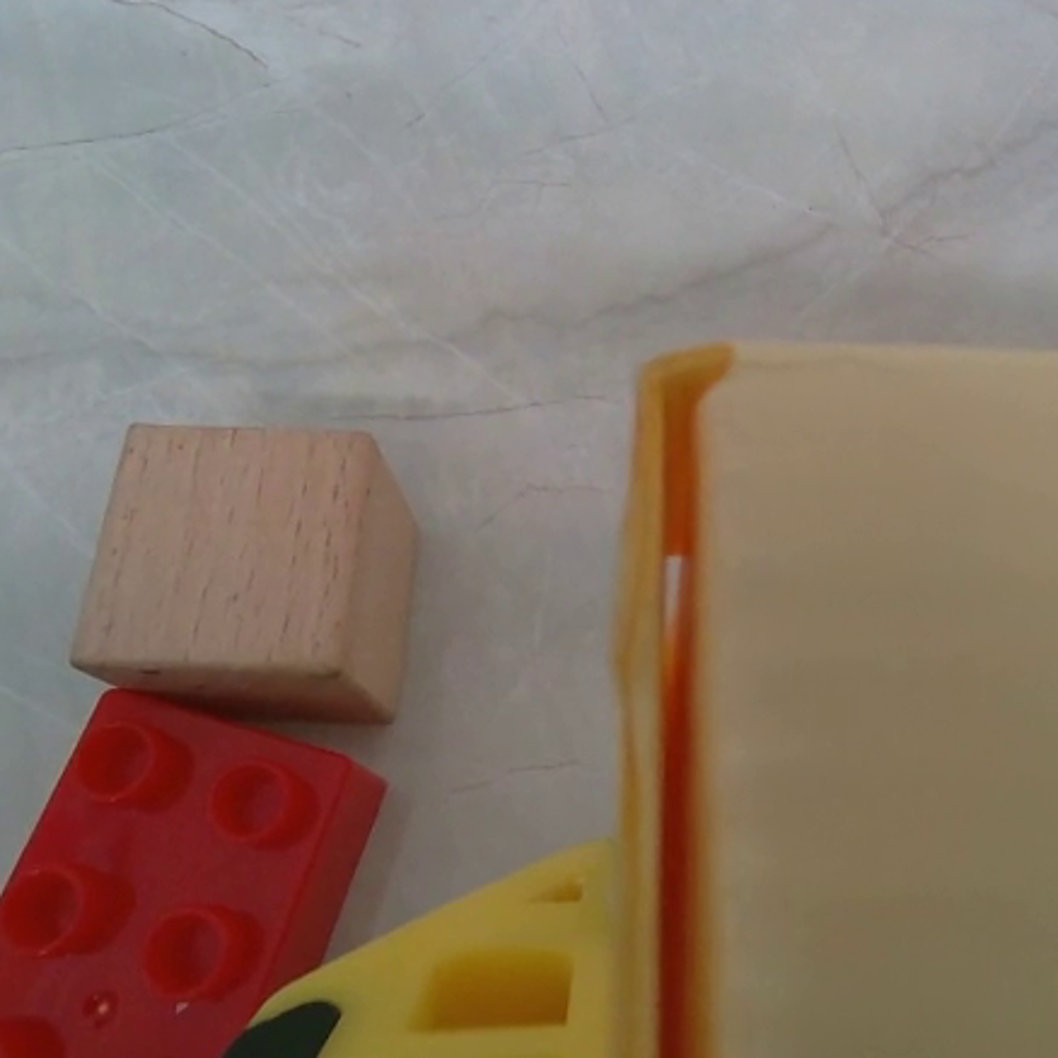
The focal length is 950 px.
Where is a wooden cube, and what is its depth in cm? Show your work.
Pixel: (250, 568)
Endpoints: (231, 708), (267, 428)
Apparent size = √((267 - 231)² + (708 - 428)²) = 282 px
Physical size ≈ 3.4 cm
Depth = focal length × physical size / apparent size = 950 × 3.4 / 282 = 11.5 cm
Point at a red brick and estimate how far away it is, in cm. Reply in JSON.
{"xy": [134, 911], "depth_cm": 10.0}
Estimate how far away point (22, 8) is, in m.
0.177
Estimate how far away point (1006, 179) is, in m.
0.172
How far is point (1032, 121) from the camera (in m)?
0.178
